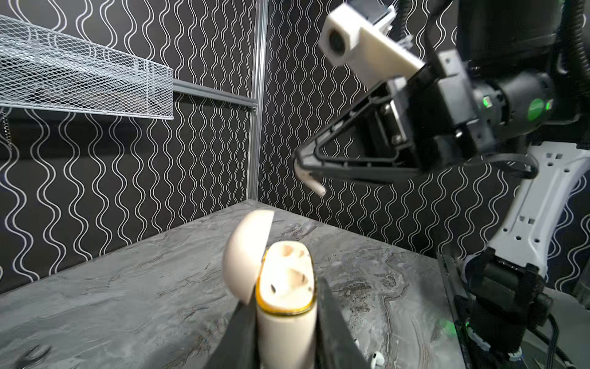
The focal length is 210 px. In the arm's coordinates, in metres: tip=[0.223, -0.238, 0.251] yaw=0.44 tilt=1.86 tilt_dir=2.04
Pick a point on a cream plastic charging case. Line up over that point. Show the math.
Cream plastic charging case: pixel (281, 274)
Where the gripper would land: below the picture
Offset right in the picture ≈ -0.004 m
Offset up in the picture ≈ -0.018 m (measured parallel to the ground, though from here the point appears above the landing spot)
Picture right, in the arm's axes = (cos(yaw), sin(yaw)) = (cos(0.44), sin(0.44)) = (0.905, 0.426)
Picture up, in the arm's axes = (-sin(yaw), cos(yaw)) = (-0.426, 0.905)
Move = offset right * picture right + offset up * picture up = -0.004 * (0.905, 0.426) + (-0.018) * (-0.426, 0.905) = (0.004, -0.018) m
New position = tip + move = (0.223, -0.238) + (0.004, -0.018) = (0.227, -0.256) m
Length of the move = sqrt(0.004^2 + (-0.018)^2) = 0.018 m
Lined up to begin with (within 0.02 m)? 0.018 < 0.02, so yes
